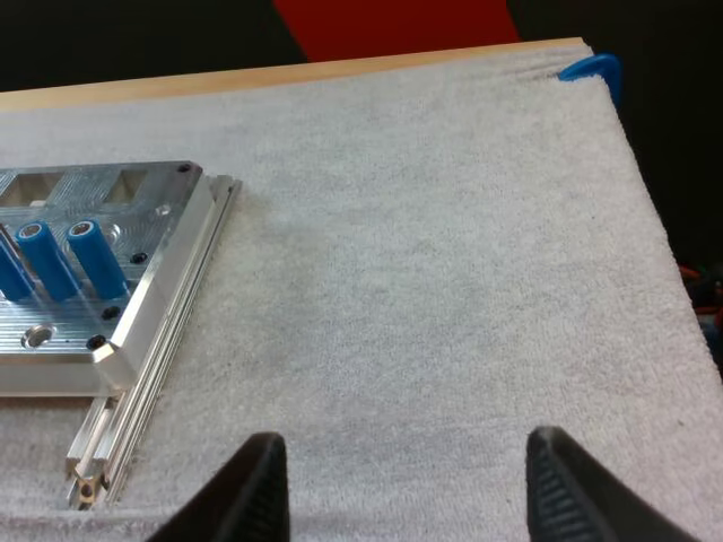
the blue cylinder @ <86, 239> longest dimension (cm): 5
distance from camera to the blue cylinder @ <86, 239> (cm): 39
